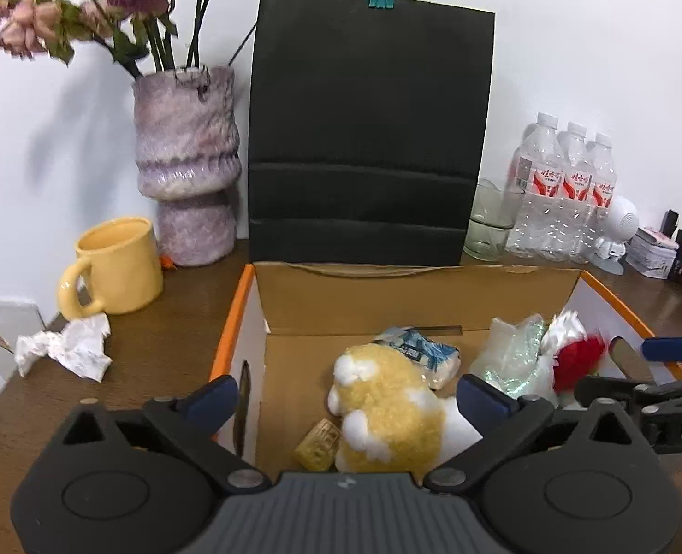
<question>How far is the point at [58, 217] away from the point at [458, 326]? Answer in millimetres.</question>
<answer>665 mm</answer>
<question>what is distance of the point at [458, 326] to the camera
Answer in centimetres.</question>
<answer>31.5 cm</answer>
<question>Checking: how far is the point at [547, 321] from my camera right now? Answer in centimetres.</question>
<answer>32.7 cm</answer>
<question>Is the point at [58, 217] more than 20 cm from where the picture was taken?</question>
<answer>yes</answer>
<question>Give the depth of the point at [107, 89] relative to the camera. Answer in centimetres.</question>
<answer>38.0 cm</answer>
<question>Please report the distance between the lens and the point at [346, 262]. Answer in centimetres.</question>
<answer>40.4 cm</answer>
